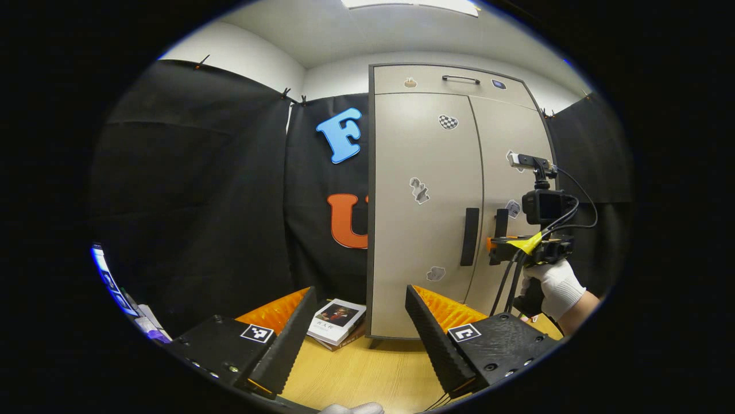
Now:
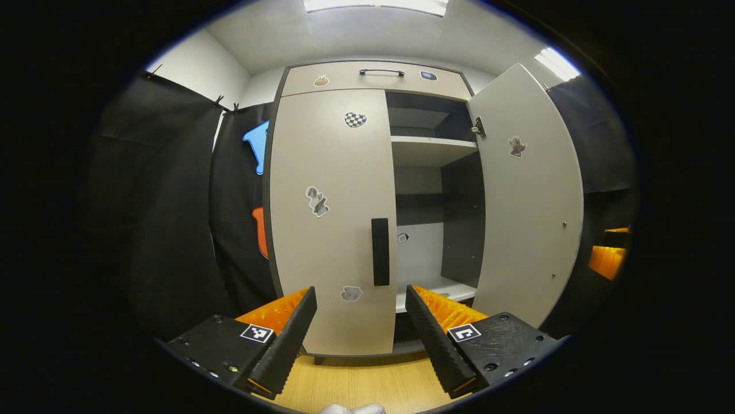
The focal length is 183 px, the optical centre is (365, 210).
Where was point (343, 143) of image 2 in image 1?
[440, 142]
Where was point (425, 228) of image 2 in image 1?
hidden
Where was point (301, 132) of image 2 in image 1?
[403, 129]
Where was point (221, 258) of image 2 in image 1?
[289, 241]
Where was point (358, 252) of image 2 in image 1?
[449, 236]
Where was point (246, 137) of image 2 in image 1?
[319, 127]
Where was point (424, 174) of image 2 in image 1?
hidden
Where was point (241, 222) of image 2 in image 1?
[315, 207]
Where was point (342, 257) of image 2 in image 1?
[435, 240]
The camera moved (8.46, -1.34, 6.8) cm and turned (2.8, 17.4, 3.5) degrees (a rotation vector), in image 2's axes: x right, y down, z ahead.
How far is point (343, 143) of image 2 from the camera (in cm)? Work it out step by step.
Match in image 1: (440, 142)
Lens distortion: too large to triangulate
Depth by eye ≈ 33.2 cm
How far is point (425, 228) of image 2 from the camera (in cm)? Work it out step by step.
Match in image 1: hidden, so can't triangulate
Depth by eye ≈ 64.5 cm
